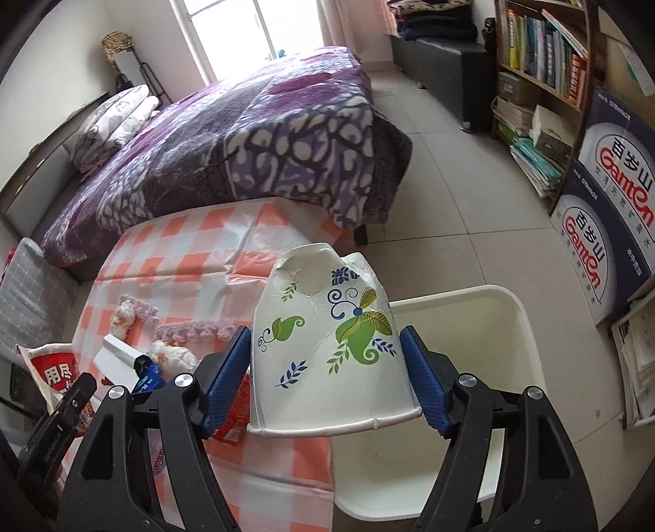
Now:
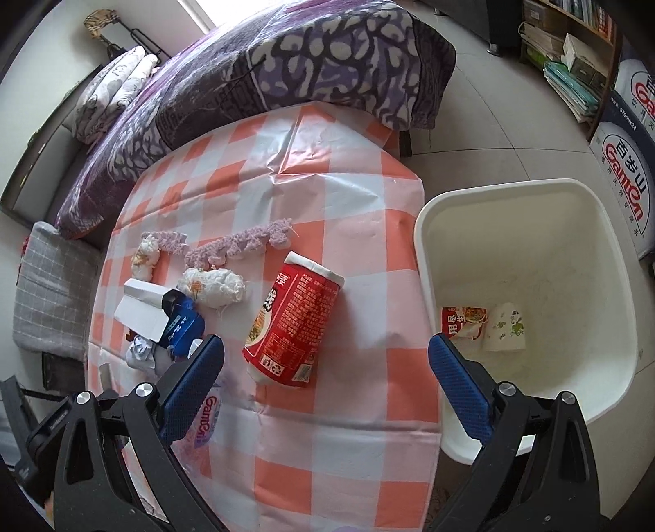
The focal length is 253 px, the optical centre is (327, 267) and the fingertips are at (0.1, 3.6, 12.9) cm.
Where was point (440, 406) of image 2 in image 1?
[331, 472]
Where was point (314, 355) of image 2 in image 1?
[241, 423]
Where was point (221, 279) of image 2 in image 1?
[180, 356]
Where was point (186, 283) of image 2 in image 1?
[154, 353]
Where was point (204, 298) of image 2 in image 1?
[167, 368]
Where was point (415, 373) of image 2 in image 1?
[313, 447]
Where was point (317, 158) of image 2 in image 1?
[264, 263]
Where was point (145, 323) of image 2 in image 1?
[119, 376]
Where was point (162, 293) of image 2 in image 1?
[135, 356]
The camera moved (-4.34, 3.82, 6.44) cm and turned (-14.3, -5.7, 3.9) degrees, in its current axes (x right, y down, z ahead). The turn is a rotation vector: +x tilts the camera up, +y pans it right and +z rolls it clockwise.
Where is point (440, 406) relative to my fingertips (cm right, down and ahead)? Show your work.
Same point in image 1: (331, 472)
Lens distortion: too large to triangulate
Estimated depth: about 13.9 cm
Right of the camera: about 7.6 cm
Down from the camera: about 9.4 cm
Offset = (right, down, depth) - fingertips = (7.6, 9.4, 13.9) - (0.1, 3.6, 12.9) = (7.5, 5.8, 1.0) cm
Between the fingers? no
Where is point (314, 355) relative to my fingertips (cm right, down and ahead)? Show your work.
Same point in image 1: (241, 423)
Lens distortion: too large to triangulate
Estimated depth: about 17.3 cm
Right of the camera: about -0.9 cm
Down from the camera: about 6.3 cm
Offset = (right, down, depth) - fingertips = (-0.9, 6.3, 17.3) - (0.1, 3.6, 12.9) = (-1.0, 2.7, 4.4) cm
Between the fingers? no
